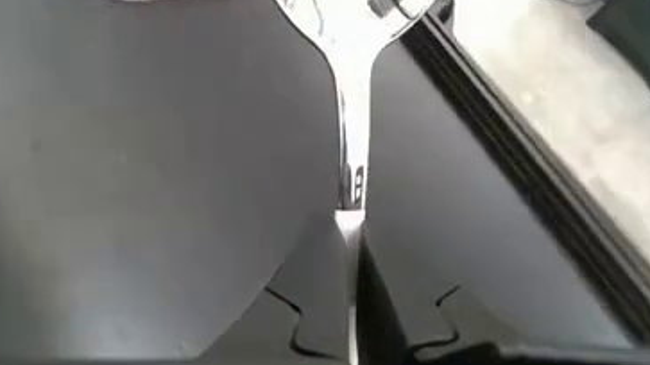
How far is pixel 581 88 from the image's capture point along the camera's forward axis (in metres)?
2.39

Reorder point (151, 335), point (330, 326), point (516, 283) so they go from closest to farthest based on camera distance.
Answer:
1. point (330, 326)
2. point (151, 335)
3. point (516, 283)

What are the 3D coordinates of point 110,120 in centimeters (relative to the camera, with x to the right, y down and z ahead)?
(-13.0, -3.7, 33.6)

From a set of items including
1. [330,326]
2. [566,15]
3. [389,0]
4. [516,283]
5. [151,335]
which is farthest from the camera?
[566,15]

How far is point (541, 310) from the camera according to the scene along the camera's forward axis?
412 mm

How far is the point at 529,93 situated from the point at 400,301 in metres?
2.27

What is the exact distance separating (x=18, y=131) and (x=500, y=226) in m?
0.33

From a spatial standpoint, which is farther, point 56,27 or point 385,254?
point 56,27

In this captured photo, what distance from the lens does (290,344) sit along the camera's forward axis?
0.06 metres

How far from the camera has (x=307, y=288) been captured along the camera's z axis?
7.5 cm

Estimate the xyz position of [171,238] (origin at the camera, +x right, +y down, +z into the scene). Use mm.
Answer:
(-86, 31, 316)

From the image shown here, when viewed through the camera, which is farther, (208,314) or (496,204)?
(496,204)

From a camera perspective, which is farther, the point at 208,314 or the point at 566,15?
the point at 566,15

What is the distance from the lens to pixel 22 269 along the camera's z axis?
273 mm

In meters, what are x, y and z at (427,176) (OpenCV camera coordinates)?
(0.074, -0.005, 0.431)

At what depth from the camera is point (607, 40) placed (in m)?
2.75

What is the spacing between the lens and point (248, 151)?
0.37 metres

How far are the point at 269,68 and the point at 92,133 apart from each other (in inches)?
5.59

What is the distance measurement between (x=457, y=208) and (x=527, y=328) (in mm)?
91

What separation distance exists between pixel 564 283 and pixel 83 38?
14.83 inches

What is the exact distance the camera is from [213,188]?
34.5 cm

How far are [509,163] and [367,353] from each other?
42.0cm

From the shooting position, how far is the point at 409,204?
409 mm
